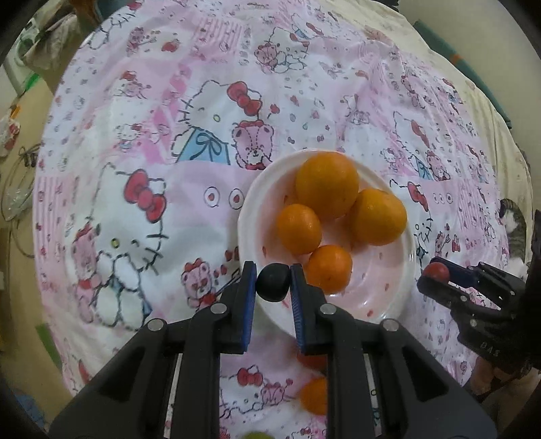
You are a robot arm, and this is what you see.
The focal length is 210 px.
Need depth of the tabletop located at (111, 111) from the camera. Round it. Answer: around 15 centimeters
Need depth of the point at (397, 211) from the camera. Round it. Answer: around 17 centimeters
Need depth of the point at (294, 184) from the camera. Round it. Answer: around 20 centimeters
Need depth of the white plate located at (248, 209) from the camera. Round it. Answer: around 17 centimeters
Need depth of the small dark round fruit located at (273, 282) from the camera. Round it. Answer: around 10 centimeters
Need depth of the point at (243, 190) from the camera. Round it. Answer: around 19 centimeters
